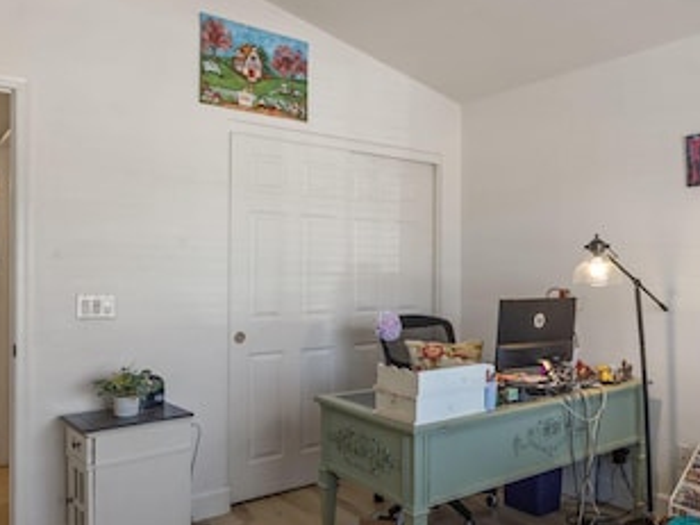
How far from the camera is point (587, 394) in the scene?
2617 mm

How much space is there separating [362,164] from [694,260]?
6.67ft

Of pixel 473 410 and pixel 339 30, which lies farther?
pixel 339 30

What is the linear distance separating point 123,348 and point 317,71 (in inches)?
72.6

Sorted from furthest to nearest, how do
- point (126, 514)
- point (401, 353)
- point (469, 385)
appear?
point (401, 353) → point (126, 514) → point (469, 385)

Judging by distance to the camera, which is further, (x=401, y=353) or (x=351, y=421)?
(x=401, y=353)

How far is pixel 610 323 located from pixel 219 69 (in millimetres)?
2483

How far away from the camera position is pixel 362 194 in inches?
155

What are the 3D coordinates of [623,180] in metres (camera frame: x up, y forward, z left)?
(0.44, 3.13, -1.47)

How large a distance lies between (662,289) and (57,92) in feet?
9.88

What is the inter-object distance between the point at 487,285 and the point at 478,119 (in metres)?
1.12

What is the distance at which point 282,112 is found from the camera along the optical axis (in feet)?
11.8

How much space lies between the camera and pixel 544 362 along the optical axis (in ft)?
8.87

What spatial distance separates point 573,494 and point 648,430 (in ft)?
2.17

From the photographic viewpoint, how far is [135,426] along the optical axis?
9.23 ft

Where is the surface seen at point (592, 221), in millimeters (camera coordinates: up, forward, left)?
(228, 3295, -1364)

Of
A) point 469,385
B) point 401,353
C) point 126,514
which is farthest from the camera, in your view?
point 401,353

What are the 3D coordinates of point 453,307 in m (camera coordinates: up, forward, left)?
(-0.32, 4.20, -0.74)

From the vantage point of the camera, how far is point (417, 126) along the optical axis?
4.07m

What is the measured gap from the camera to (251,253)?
3.55 meters

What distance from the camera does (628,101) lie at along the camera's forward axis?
3120 millimetres

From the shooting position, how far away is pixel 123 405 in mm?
2903

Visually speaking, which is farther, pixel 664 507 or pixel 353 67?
pixel 353 67
